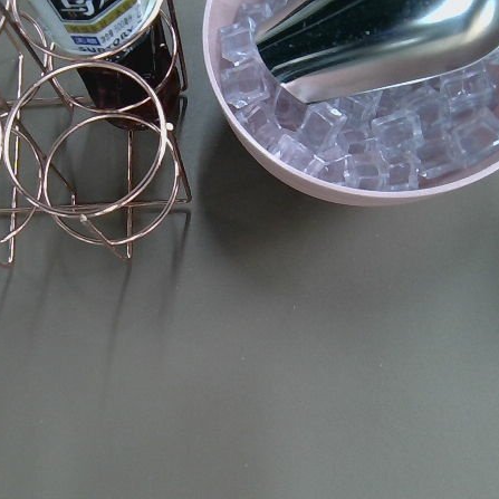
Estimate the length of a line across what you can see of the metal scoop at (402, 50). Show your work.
Actual size ~ 12.6 cm
Edges: (259, 50), (492, 50)
Size in pixels = 492 - 259 = 233 px
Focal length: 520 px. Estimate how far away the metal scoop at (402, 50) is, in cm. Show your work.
Distance from the camera = focal length * actual size / size in pixels = 520 * 12.6 / 233 = 28.1 cm
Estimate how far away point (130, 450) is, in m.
0.352
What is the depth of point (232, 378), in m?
0.354
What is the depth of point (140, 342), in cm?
36.5
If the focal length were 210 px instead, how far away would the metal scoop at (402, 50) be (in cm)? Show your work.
Distance from the camera = focal length * actual size / size in pixels = 210 * 12.6 / 233 = 11.4 cm
